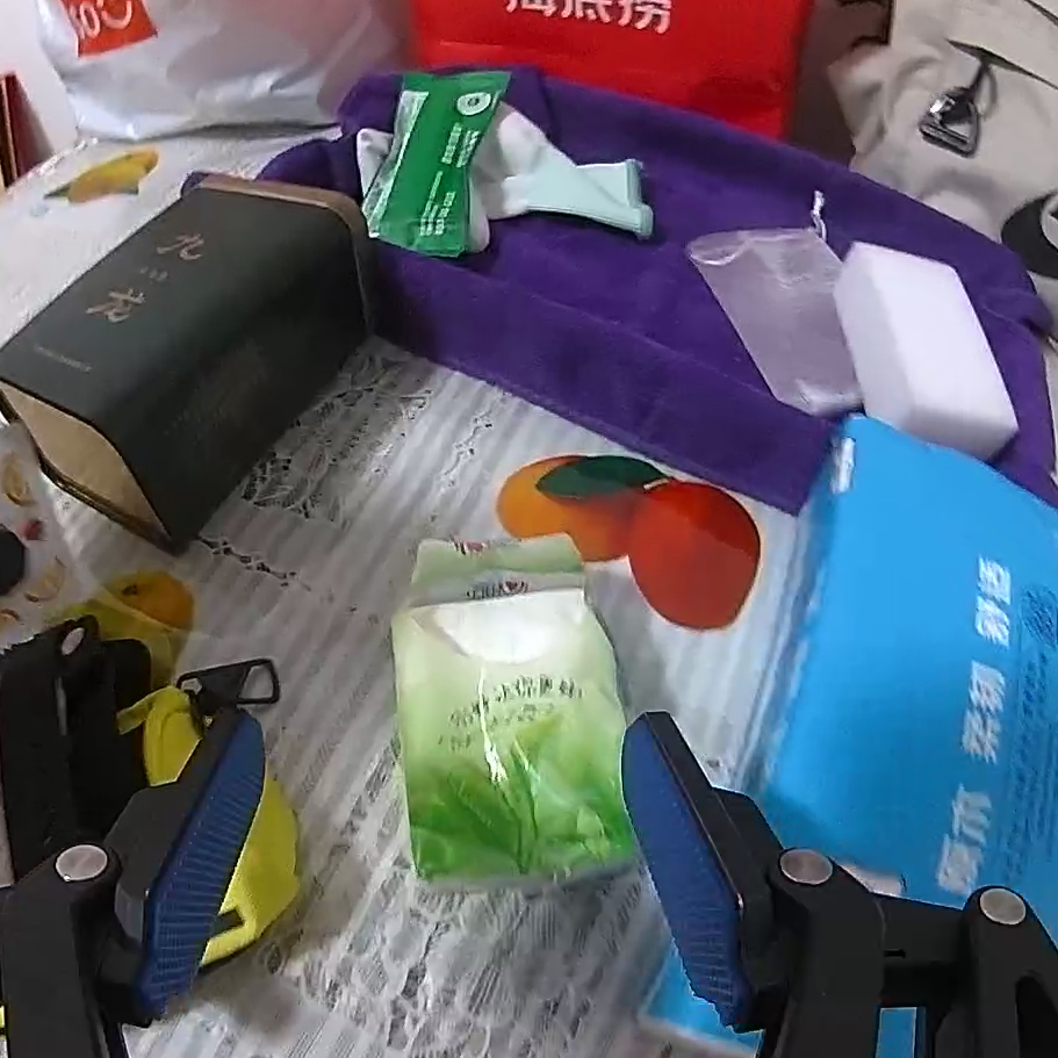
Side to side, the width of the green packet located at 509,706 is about 5.2 cm.
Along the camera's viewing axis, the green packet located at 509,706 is 16.3 cm out.
